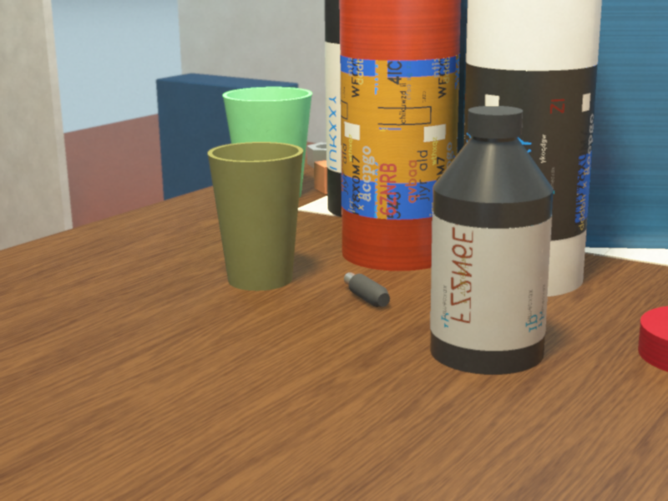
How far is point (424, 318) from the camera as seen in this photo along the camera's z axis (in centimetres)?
65.4

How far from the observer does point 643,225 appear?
2.558 feet

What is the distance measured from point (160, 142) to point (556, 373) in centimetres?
280.8

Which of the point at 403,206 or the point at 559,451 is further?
the point at 403,206

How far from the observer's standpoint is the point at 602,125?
0.760 meters

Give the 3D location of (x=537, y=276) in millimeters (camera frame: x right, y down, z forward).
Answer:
(114, 15, 561)

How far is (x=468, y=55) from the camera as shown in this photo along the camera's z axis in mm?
677

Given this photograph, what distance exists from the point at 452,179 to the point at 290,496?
0.666 ft

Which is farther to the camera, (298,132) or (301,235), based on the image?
(298,132)

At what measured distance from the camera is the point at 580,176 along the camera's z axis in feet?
2.219

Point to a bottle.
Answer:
[490,251]

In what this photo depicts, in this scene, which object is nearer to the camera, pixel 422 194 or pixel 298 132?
pixel 422 194

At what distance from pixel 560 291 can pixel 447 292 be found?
0.155 metres

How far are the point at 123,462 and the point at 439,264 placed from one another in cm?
20.7

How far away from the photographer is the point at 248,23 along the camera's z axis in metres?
5.840

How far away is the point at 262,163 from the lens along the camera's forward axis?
0.671m

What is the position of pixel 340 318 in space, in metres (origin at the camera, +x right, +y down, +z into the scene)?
(0.004, 0.045, 0.656)

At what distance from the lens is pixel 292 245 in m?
0.713
